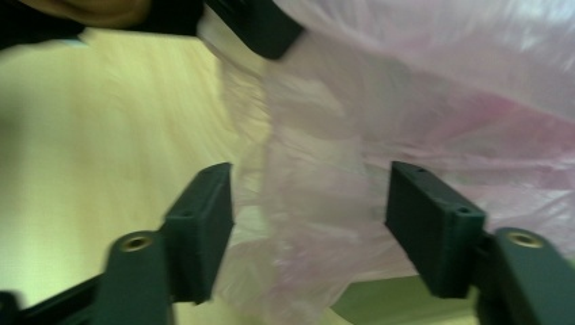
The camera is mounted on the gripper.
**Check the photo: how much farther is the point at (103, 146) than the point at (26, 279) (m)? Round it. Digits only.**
0.09

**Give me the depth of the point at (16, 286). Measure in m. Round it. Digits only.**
0.21

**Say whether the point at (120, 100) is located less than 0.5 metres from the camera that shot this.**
Yes.

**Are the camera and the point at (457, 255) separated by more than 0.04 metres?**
Yes.

